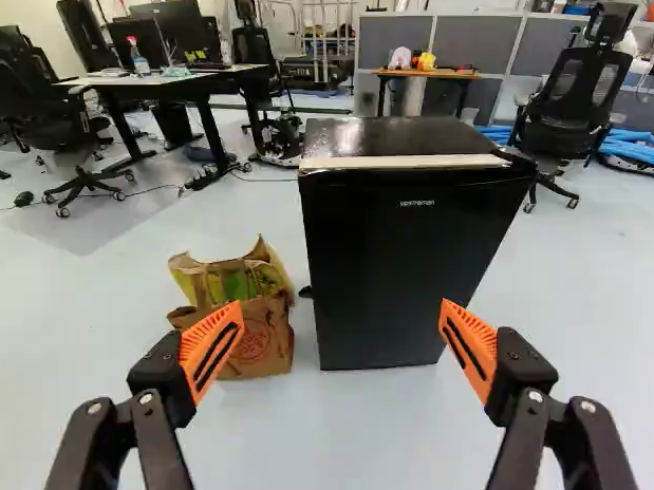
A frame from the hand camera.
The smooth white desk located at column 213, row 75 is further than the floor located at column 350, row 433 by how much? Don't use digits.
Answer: Ninety-two centimetres
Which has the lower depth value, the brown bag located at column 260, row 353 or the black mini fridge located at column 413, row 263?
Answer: The black mini fridge
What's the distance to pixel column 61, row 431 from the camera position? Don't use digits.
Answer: Eighty-four centimetres
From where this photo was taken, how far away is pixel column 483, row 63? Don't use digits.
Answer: Two hundred sixty-one centimetres
